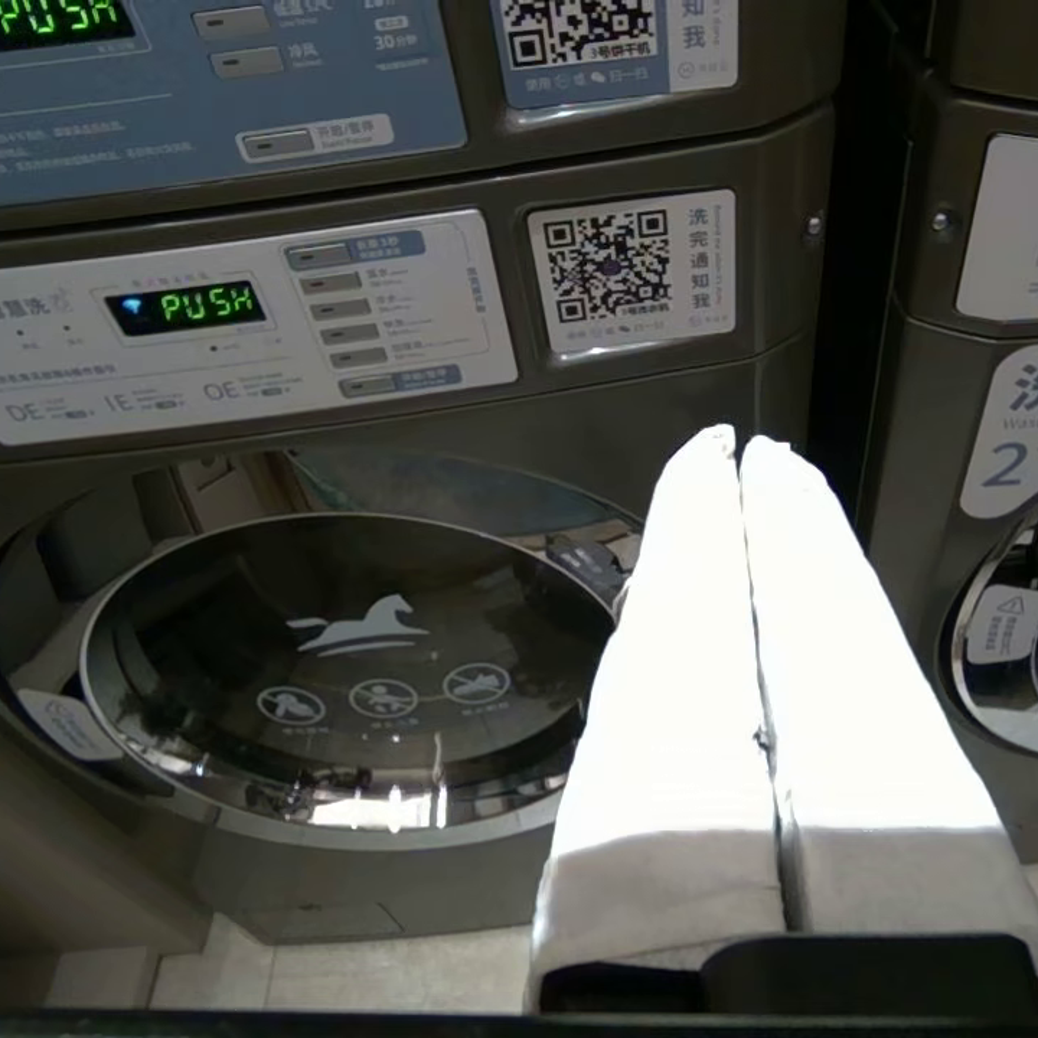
Where in 3D space is the QR sticker, relative to the camera? Use the camera axes x right, y up, z backward and give the answer in centimetres.
-2.2, 13.6, -46.5
